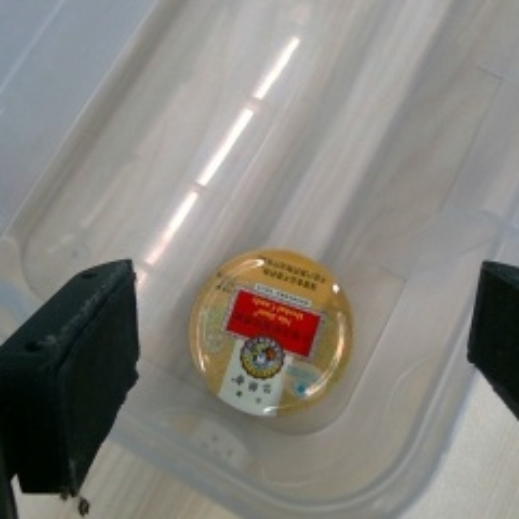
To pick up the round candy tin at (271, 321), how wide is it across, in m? 0.068 m
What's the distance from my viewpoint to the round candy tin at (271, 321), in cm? 19.8 cm
